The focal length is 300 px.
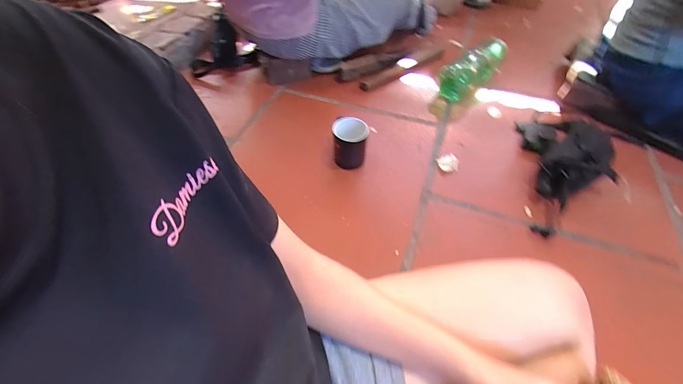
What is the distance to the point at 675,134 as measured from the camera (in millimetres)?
804

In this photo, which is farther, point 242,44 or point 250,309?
point 242,44

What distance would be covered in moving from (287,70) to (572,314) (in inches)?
36.61

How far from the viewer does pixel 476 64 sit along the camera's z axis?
1003mm

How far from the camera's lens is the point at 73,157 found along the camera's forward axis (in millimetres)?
155

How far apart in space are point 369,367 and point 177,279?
0.25 metres

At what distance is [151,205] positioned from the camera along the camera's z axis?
0.18m

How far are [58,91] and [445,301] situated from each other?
0.43 meters

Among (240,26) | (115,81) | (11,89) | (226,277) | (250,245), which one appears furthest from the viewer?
(240,26)

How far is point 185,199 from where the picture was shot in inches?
8.34

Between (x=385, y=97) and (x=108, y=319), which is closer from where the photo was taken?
(x=108, y=319)

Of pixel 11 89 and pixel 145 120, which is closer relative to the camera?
pixel 11 89

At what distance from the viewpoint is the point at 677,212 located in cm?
69.6

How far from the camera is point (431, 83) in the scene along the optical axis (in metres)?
1.01

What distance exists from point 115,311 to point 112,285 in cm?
1.4

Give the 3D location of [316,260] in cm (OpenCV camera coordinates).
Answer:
(-2.9, 7.9, 34.2)

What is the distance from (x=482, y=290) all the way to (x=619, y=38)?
1015 millimetres

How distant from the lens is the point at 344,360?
34.0 centimetres

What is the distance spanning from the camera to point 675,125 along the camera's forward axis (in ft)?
2.62

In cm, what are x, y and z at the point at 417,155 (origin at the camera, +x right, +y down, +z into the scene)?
(20.2, -9.6, 78.5)

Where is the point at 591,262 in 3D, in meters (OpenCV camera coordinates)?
(0.498, 0.141, 0.590)

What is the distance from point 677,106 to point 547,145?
0.38m

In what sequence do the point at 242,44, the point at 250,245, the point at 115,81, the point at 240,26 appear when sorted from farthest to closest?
1. the point at 242,44
2. the point at 240,26
3. the point at 250,245
4. the point at 115,81
